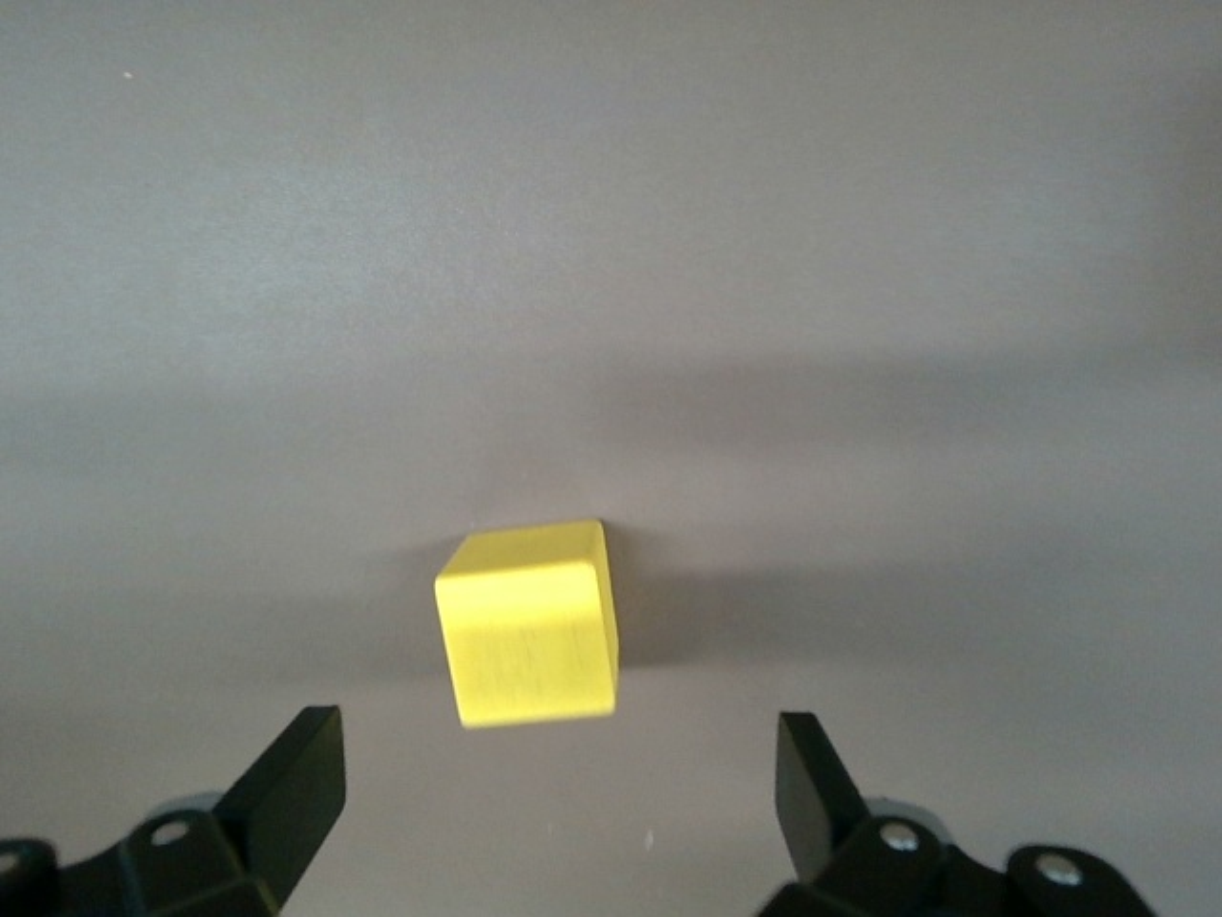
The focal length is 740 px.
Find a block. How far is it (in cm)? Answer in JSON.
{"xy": [529, 625], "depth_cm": 22.6}
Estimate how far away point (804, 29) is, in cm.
23.4
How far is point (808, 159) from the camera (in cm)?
24.2
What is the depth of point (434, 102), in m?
0.242
